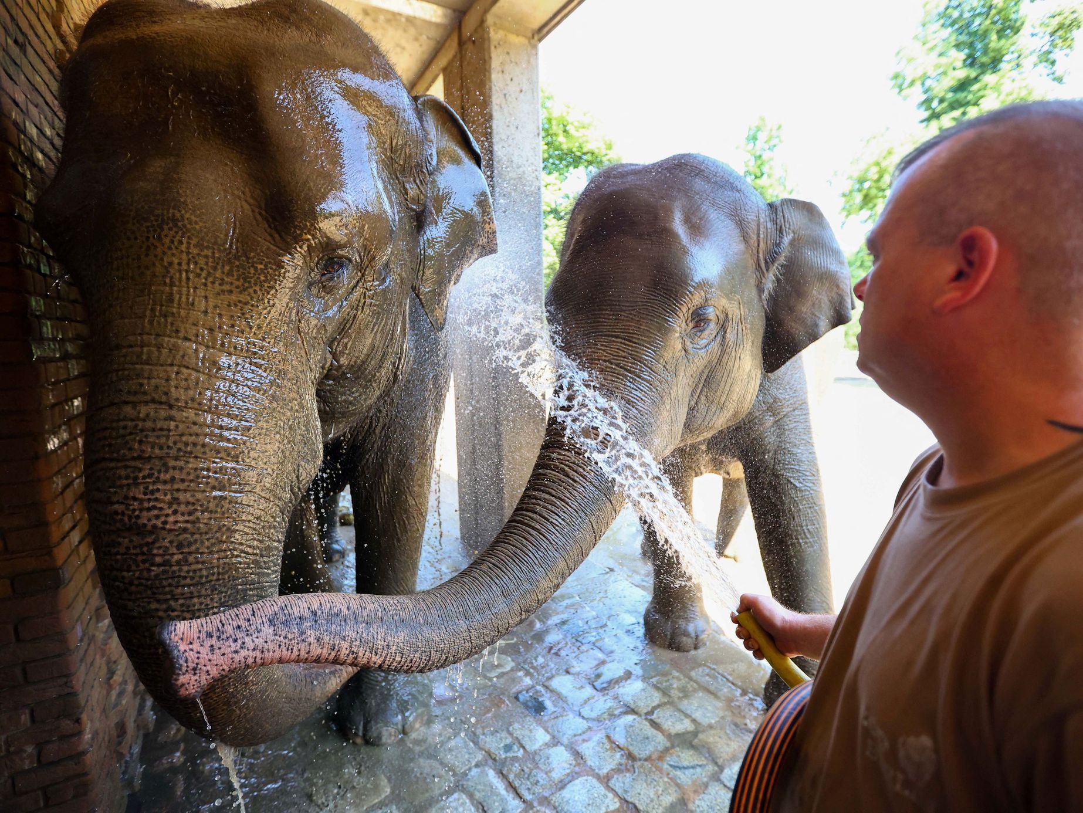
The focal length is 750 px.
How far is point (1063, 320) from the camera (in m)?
0.941
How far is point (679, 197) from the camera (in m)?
2.348
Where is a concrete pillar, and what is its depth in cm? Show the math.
Position in the image: (517, 263)
Edge pixels: (486, 545), (504, 34)
Span in the image = √((504 - 486)² + (545 - 34)²) = 511 px
Real span ≈ 300.0 cm
Distance from the camera = focal length · real span / span in the image = 750 · 300.0 / 511 = 440.3 cm
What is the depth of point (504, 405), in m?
4.392
